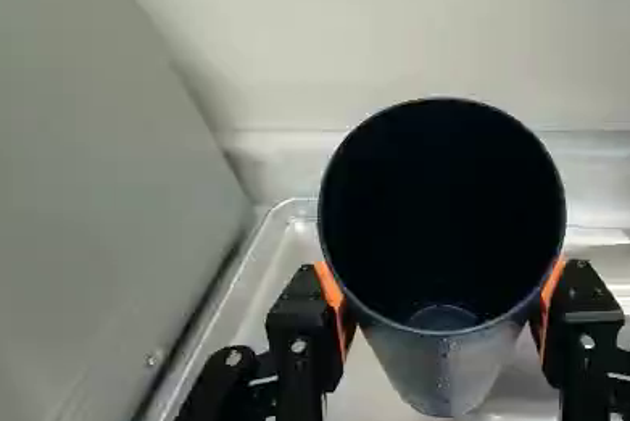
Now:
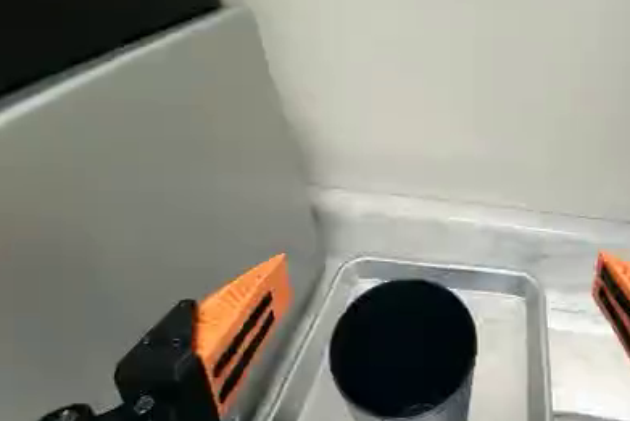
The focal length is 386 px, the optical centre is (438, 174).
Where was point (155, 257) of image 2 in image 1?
[11, 183]
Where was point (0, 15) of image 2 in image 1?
out of view
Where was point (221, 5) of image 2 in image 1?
out of view
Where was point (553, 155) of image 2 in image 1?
[460, 69]
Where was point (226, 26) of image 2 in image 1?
out of view
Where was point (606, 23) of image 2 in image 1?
out of view
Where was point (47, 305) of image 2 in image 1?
out of view
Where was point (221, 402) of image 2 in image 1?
on the gripper
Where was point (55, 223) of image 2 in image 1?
out of view
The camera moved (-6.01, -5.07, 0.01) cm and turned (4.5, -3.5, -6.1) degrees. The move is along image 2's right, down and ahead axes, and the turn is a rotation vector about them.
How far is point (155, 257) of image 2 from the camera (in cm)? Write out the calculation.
In image 1: (11, 183)
Lens distortion: too large to triangulate
Depth: about 22.4 cm
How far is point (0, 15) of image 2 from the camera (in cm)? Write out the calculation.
In image 1: out of view, so can't triangulate
Depth: about 15.4 cm
